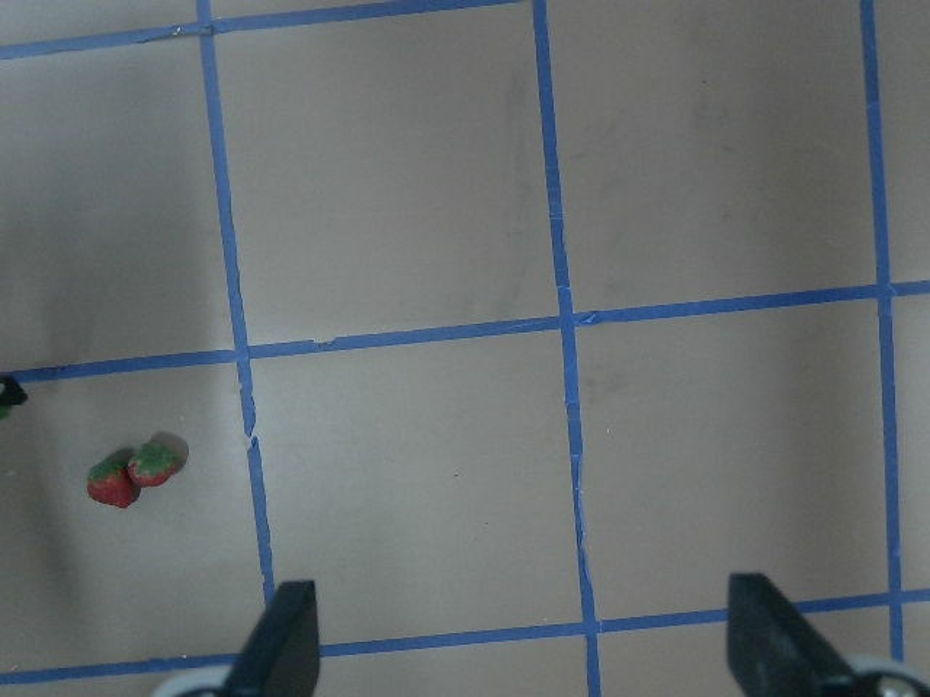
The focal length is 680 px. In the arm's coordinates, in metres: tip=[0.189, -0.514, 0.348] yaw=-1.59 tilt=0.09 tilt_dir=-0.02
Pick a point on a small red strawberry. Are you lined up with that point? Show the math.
Small red strawberry: at (111, 487)
Where the gripper would land: (488, 420)
Offset right in the image ≈ -0.274 m
Offset up in the image ≈ -0.040 m
Image right, in the arm's axes = (cos(yaw), sin(yaw)) = (cos(-1.59), sin(-1.59)) = (-0.019, -1.000)
Image up, in the arm's axes = (-sin(yaw), cos(yaw)) = (1.000, -0.019)
Move = offset right × image right + offset up × image up = -0.274 × (-0.019, -1.000) + (-0.040) × (1.000, -0.019) = (-0.035, 0.275) m
New position = tip + move = (0.189, -0.514) + (-0.035, 0.275) = (0.154, -0.239) m
Distance to move = √((-0.035)² + 0.275²) = 0.277 m
Lined up (within 0.02 m)? 0.277 ≥ 0.02, so no
